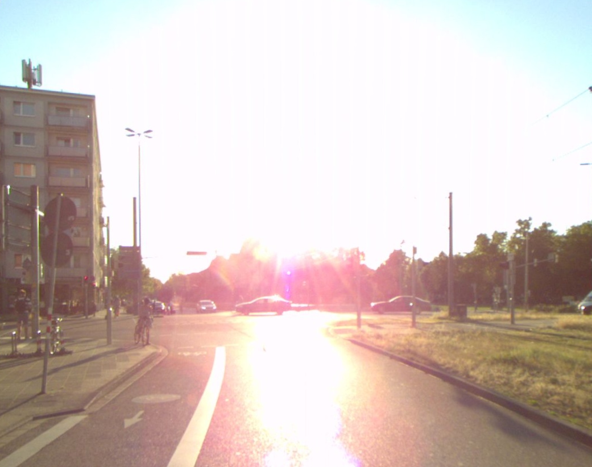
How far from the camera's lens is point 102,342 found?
19265 mm

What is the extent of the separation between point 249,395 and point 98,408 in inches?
93.8

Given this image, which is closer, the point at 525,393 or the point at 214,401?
the point at 525,393

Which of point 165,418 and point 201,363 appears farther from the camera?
point 201,363

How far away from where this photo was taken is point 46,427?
21.6 ft

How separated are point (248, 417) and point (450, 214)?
992 inches

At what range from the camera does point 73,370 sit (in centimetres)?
1119

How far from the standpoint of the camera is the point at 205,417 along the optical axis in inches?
274

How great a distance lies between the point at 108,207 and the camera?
73308mm

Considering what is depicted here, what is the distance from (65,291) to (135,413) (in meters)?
54.7

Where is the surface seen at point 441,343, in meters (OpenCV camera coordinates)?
(4.19, 3.24, 14.73)

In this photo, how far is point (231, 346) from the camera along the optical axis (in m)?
16.6

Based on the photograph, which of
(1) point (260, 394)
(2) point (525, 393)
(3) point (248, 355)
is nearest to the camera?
(2) point (525, 393)

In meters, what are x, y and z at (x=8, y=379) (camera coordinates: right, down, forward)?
(-5.86, 2.99, 10.10)

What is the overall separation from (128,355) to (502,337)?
1229 centimetres

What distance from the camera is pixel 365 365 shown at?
11411 mm

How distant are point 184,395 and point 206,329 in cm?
1672

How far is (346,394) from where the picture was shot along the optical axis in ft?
27.1

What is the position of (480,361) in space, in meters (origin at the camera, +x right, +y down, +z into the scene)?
(3.87, 2.73, 10.70)

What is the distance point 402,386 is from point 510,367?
94.8 inches

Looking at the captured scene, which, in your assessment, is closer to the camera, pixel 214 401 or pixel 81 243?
pixel 214 401

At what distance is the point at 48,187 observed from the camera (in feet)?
159

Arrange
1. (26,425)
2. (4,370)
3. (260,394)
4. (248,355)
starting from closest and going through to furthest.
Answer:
1. (26,425)
2. (260,394)
3. (4,370)
4. (248,355)
